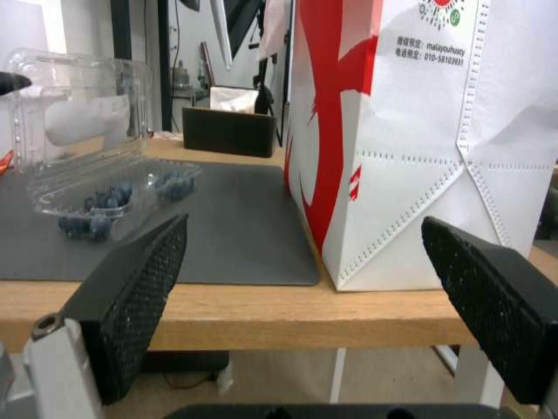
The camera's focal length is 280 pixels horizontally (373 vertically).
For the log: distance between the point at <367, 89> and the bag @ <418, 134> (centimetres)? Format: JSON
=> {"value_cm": 5.0}
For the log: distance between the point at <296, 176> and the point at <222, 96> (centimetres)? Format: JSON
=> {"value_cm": 44.6}
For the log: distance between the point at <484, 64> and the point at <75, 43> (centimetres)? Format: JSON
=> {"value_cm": 94.4}
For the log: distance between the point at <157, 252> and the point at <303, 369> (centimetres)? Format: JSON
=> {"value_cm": 128.2}
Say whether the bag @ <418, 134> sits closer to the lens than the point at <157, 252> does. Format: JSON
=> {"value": false}
